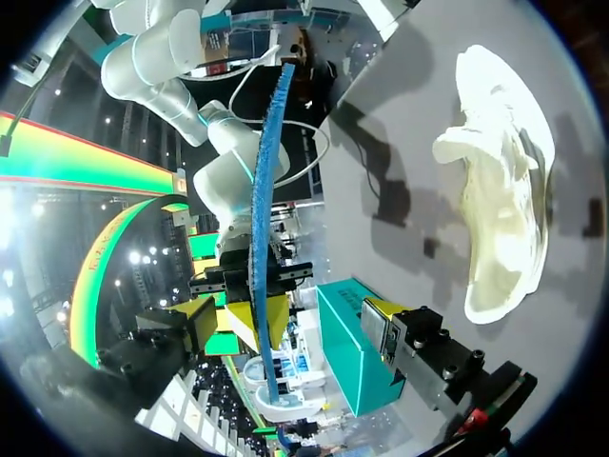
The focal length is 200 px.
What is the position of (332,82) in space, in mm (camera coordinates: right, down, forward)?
(445, -1869, 2071)

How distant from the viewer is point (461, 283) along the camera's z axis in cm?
23.4

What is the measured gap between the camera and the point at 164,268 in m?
5.298

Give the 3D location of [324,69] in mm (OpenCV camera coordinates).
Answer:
(372, -2264, 2199)

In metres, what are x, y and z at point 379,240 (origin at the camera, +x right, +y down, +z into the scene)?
(0.211, 0.033, 0.494)

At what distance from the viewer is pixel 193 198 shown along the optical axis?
6.666 feet

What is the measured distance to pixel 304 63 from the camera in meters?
2.592

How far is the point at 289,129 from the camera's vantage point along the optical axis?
7.490 feet

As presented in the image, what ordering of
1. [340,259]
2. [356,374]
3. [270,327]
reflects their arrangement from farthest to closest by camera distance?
1. [340,259]
2. [356,374]
3. [270,327]

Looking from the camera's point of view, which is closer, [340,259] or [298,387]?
[340,259]

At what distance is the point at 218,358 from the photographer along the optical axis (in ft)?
19.516

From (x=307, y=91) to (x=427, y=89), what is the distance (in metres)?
2.895

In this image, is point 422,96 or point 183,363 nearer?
point 183,363

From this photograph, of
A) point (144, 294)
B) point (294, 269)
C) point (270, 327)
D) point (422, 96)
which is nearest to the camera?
point (270, 327)

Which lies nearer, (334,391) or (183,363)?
(183,363)

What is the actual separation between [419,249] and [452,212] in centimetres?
11.7

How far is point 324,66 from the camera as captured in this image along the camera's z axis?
2.141 metres

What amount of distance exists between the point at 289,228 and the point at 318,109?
14.500 ft

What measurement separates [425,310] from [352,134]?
0.571 m

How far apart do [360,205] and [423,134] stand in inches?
12.56

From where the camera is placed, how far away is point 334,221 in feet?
2.689

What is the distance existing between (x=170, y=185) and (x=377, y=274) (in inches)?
261.01

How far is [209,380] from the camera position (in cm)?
562.1
